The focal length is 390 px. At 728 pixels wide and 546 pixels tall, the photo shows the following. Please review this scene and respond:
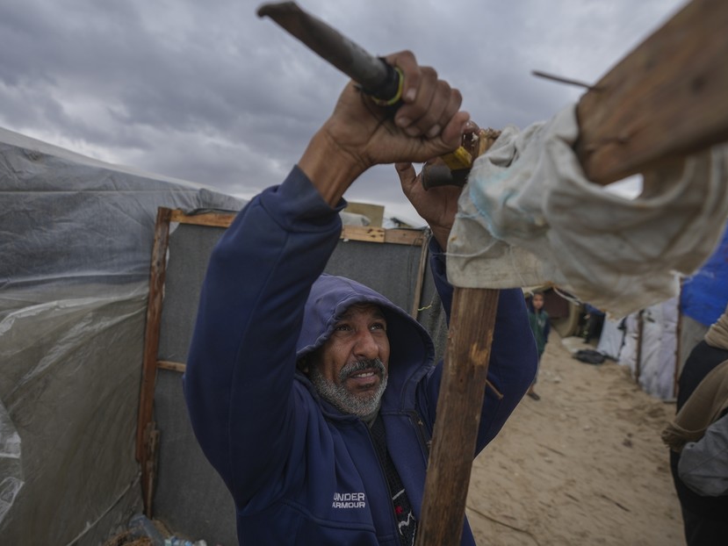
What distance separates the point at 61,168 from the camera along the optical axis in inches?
121

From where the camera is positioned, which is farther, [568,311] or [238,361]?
[568,311]

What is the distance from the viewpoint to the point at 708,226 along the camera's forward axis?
657 mm

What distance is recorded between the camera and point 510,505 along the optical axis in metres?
4.98

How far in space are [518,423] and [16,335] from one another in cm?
735

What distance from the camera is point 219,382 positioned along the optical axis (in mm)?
1112

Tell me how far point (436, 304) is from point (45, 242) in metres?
3.21

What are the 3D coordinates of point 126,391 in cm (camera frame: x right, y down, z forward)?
(-242, 121, 396)

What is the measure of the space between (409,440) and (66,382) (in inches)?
116

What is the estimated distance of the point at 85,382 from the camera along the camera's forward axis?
3.34 m

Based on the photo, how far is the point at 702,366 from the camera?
3280mm

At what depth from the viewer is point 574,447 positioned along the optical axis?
21.5 feet

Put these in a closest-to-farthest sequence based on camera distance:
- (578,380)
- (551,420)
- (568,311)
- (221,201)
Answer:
(221,201)
(551,420)
(578,380)
(568,311)

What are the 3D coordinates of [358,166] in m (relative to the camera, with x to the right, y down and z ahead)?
(-0.01, -0.29, 1.06)

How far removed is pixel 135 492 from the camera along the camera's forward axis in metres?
4.17

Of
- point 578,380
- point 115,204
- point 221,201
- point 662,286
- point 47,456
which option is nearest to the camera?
point 662,286

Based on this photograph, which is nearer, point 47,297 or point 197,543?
point 47,297

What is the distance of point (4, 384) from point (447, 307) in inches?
120

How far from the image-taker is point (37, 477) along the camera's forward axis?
291cm

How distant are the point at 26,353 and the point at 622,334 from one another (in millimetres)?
12660

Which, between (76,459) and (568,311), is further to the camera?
(568,311)

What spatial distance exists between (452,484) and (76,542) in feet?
13.3

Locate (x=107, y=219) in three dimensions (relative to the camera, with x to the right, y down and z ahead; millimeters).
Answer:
(-2347, -496, 3555)
